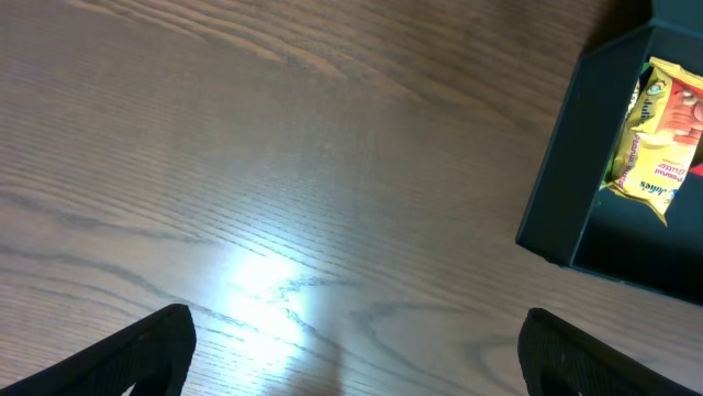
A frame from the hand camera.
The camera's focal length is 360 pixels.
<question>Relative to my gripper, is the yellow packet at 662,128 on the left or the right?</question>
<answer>Right.</answer>
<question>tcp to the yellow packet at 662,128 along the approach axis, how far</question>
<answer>Around 19.3 centimeters.</answer>
